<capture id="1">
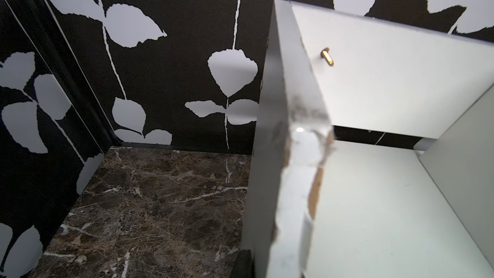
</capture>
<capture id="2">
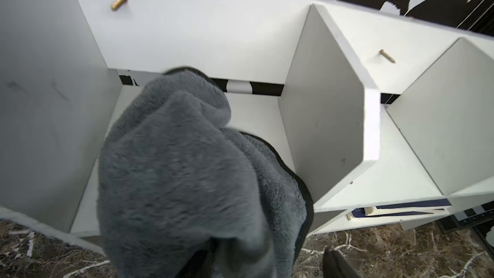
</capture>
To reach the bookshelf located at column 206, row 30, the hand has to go left.
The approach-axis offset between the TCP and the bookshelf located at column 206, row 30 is 14cm.
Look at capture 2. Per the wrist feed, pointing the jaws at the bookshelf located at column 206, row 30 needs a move up.
